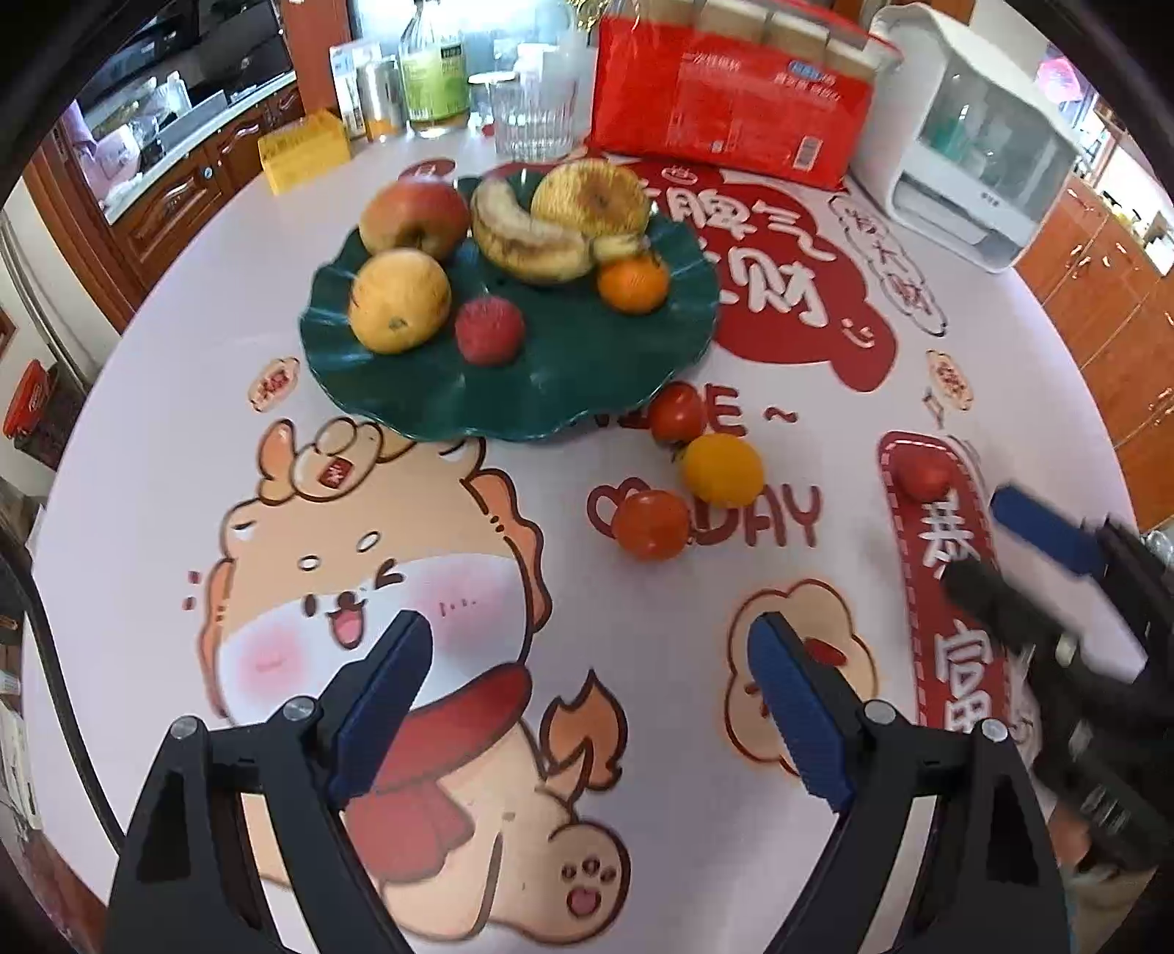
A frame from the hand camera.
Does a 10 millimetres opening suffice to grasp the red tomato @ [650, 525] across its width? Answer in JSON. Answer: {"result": false}
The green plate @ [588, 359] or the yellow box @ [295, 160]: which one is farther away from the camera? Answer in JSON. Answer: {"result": "yellow box"}
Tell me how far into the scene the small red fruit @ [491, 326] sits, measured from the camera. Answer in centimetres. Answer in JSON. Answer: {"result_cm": 19.5}
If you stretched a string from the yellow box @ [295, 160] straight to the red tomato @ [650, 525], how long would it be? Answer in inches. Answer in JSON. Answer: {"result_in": 20.5}
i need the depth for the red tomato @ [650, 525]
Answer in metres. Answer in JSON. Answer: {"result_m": 0.171}
